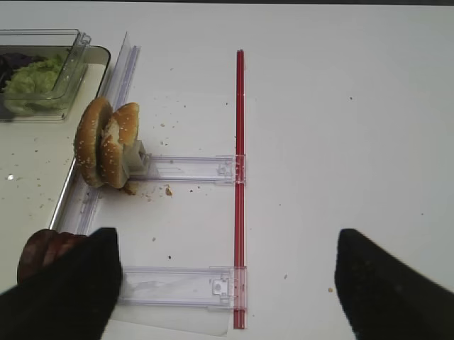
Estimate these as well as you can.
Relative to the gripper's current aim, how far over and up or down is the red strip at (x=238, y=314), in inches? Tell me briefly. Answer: Shift it 0.4 inches right and 6.7 inches down.
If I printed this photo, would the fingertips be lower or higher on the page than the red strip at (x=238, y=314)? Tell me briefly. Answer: The fingertips are higher in the photo.
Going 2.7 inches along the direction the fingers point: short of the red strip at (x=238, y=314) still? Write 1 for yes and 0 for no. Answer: 1
